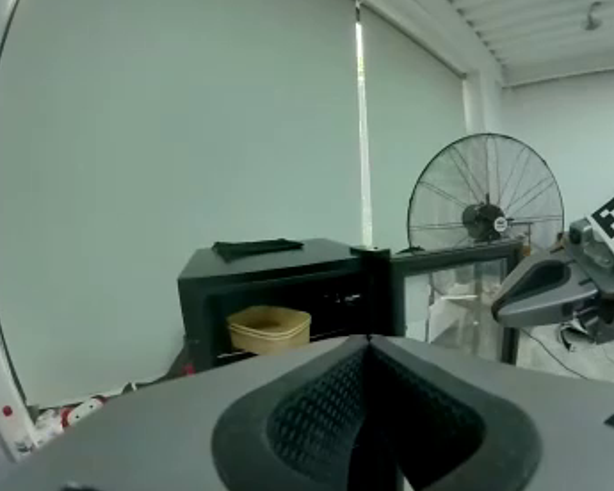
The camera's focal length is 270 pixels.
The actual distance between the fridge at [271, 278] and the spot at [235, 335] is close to 155 mm.
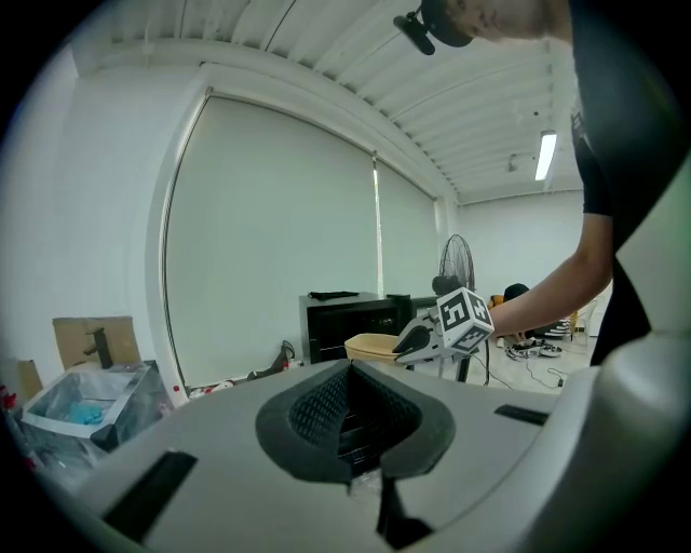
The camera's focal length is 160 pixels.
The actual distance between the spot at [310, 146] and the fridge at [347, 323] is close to 1604 mm.
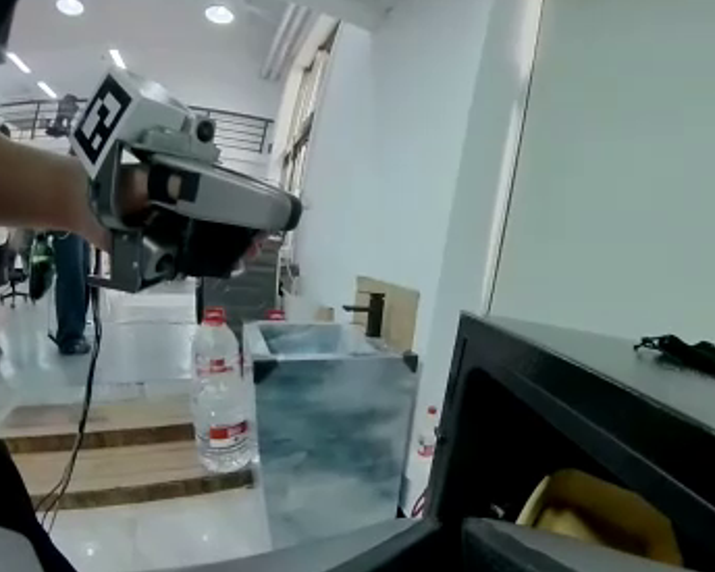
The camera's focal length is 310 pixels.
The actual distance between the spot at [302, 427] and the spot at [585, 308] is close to 936 mm.
